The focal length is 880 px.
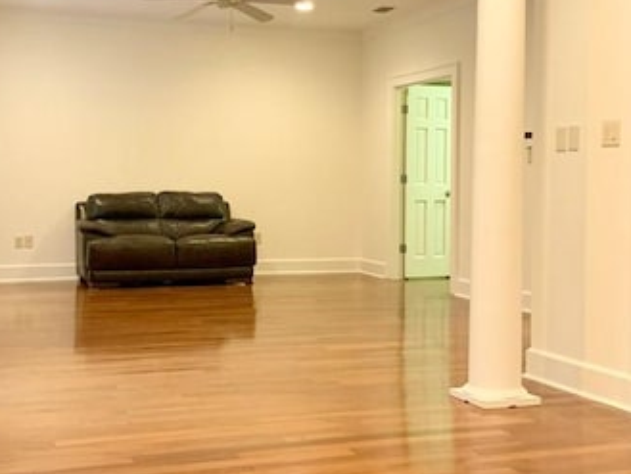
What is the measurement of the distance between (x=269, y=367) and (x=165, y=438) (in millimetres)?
1358

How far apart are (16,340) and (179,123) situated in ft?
13.5

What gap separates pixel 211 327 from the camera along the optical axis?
19.3 ft

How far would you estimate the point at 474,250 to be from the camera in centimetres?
411

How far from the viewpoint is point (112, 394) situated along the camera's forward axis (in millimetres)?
3980

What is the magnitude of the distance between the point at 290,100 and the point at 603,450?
6.50 metres

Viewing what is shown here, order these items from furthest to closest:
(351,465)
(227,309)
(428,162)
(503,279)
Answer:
(428,162)
(227,309)
(503,279)
(351,465)

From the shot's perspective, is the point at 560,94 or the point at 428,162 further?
the point at 428,162

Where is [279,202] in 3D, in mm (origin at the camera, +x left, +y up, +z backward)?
(395, 373, -9355)

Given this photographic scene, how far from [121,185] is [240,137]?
1.35m

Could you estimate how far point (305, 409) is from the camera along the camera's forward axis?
3.80 metres

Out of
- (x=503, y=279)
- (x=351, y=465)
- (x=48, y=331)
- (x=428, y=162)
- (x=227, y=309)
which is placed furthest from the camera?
(x=428, y=162)

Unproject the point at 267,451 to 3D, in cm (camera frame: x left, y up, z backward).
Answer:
(18, -77, -320)

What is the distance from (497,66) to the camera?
3.91 meters

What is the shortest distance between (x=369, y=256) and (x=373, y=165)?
97cm

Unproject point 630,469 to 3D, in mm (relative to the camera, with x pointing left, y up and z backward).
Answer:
(-1077, -795, -3139)

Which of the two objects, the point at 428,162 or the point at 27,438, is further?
the point at 428,162

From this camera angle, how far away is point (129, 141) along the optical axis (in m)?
8.76

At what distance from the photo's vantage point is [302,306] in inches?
276

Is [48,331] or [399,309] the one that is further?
[399,309]

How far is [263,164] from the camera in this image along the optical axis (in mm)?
9269

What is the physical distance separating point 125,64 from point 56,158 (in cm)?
118

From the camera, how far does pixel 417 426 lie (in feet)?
11.7
